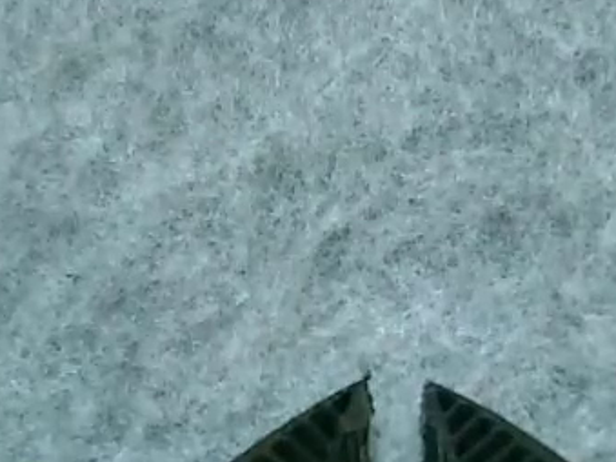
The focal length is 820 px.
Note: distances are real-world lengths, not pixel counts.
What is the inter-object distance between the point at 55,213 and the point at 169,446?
0.164ft

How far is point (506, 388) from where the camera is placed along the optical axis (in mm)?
128

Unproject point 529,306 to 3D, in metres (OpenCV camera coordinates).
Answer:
(0.035, 0.012, 0.128)

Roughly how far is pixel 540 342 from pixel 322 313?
0.038 meters

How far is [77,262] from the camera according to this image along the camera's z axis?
162mm

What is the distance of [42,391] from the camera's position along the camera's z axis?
16.2 centimetres

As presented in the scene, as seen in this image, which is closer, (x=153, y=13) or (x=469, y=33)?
(x=469, y=33)

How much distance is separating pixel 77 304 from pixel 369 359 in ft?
0.193

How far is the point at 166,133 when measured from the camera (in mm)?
157

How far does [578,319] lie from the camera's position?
0.410 ft

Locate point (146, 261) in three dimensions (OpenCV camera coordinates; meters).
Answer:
(-0.030, 0.006, 0.156)

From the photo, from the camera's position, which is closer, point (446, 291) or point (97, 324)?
point (446, 291)

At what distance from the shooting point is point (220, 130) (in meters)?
0.153

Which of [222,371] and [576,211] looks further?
[222,371]

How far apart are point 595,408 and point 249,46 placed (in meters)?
0.087

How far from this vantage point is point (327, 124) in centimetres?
14.5

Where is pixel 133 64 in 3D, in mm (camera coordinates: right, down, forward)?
(-32, -31, 161)

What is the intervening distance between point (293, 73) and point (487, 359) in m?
0.061

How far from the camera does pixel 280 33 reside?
0.493 ft

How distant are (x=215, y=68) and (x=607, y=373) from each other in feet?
0.287

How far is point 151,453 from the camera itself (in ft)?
0.498
